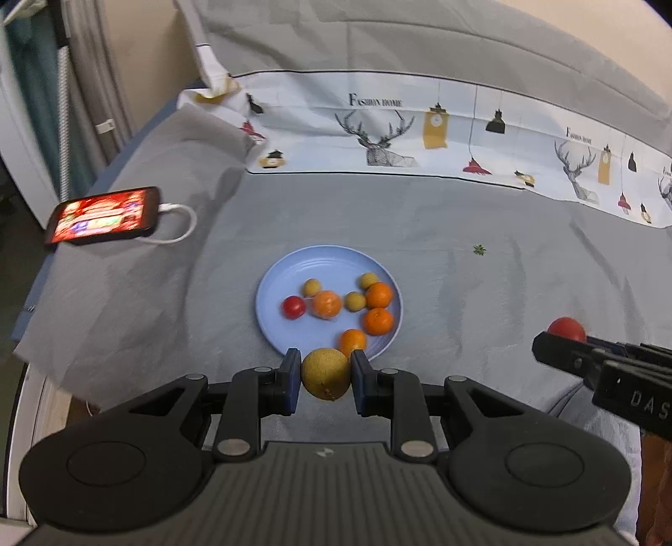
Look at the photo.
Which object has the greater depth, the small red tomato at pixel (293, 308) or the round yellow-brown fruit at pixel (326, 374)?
small red tomato
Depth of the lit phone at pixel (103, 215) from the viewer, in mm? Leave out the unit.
298
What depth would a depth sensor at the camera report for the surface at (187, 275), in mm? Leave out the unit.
392
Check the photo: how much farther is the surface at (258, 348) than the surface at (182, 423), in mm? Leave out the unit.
327
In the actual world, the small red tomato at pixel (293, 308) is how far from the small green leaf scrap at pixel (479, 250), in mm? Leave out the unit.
348
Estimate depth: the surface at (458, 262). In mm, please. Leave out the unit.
498
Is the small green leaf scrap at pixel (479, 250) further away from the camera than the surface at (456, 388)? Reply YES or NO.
YES.
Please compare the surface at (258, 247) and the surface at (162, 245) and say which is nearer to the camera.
surface at (162, 245)
